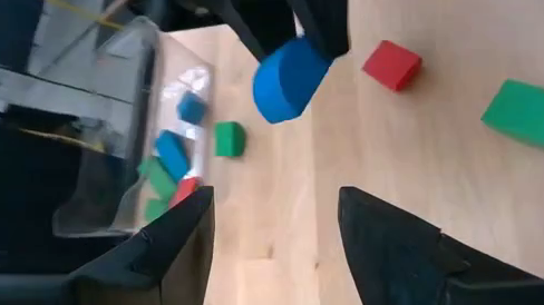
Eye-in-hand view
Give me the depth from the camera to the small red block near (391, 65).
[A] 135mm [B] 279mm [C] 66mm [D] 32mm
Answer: [B]
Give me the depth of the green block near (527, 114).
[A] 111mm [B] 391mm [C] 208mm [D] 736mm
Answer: [C]
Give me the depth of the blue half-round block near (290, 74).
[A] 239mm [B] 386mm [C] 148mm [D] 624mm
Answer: [C]
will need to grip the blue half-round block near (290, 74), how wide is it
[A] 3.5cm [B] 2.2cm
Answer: [A]
